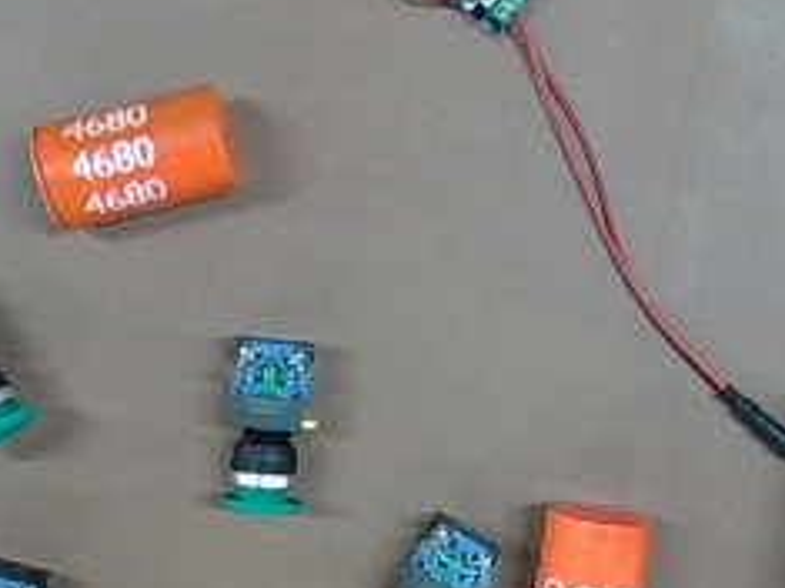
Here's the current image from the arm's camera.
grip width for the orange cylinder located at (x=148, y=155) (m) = 0.045
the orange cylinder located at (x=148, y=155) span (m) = 0.081
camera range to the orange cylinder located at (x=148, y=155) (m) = 0.535
